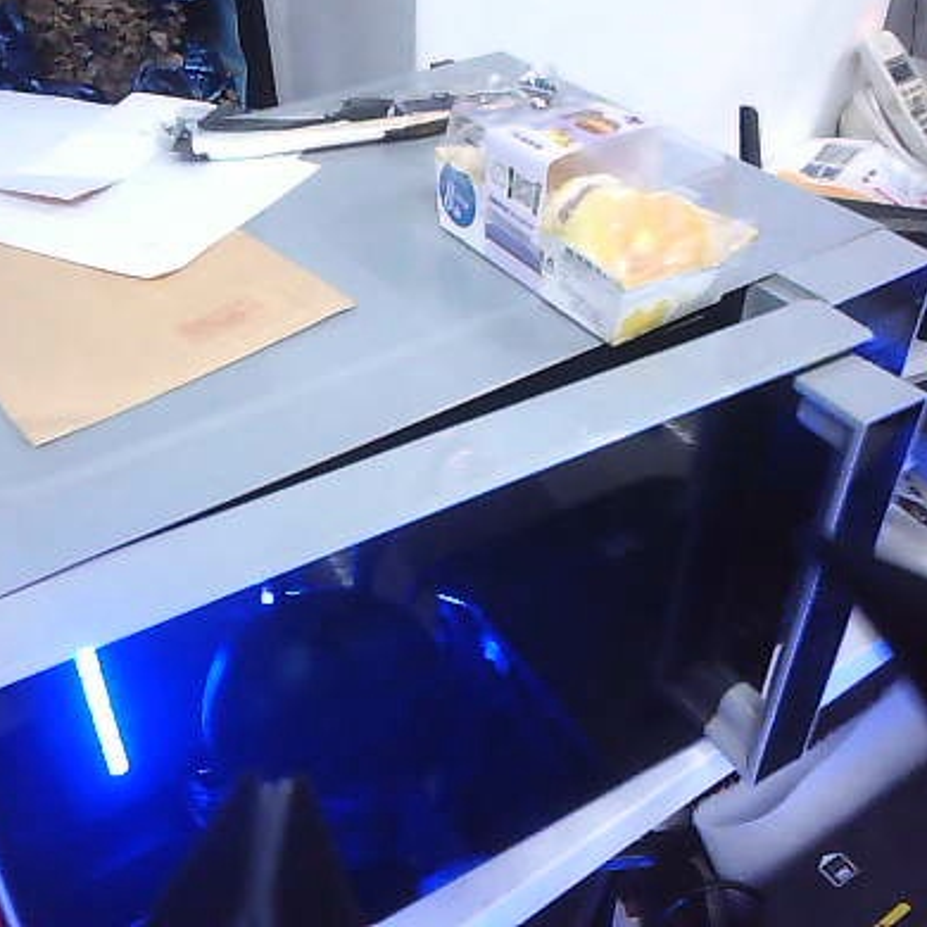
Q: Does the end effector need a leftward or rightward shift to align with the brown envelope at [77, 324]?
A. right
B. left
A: B.
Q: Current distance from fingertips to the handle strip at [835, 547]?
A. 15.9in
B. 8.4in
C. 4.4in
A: A.
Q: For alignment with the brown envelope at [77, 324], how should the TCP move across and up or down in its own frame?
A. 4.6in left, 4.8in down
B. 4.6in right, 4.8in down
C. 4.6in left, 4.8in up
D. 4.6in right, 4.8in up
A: A.
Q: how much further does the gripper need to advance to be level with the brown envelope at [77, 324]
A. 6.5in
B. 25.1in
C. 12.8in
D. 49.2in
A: C.
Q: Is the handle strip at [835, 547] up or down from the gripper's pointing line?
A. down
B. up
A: A.
